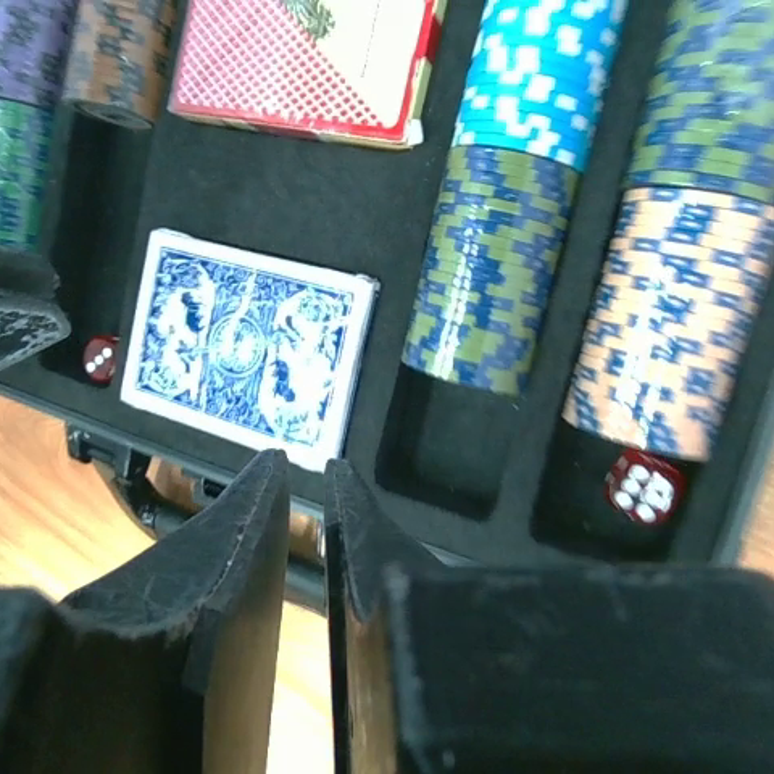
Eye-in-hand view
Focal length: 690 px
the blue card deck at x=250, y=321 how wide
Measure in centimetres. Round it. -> 7 cm wide.
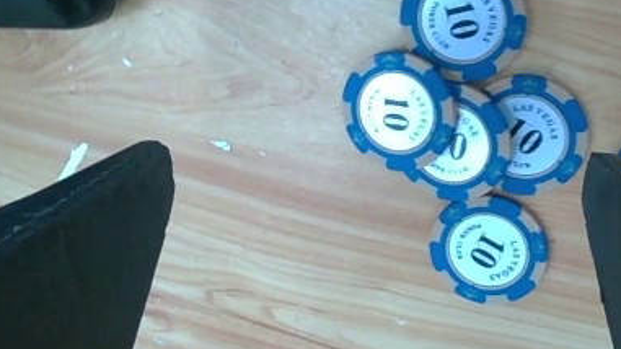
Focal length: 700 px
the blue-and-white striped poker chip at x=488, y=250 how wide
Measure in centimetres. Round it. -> 4 cm wide.
